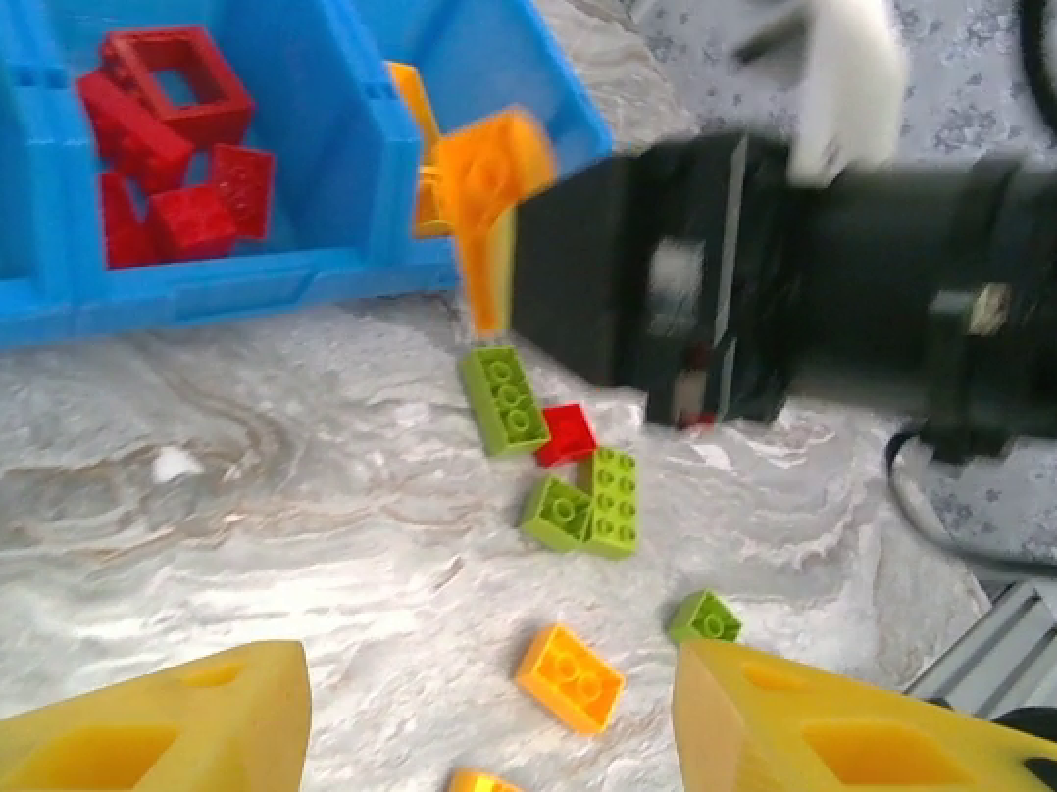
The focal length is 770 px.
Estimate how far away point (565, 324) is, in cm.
19.9
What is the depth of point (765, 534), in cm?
53.8
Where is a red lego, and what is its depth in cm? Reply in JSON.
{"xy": [132, 53], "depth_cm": 41.5}
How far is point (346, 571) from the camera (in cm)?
37.8
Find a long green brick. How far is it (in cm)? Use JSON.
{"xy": [608, 475], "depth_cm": 46.4}
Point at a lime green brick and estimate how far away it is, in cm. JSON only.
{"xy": [512, 426], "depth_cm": 44.4}
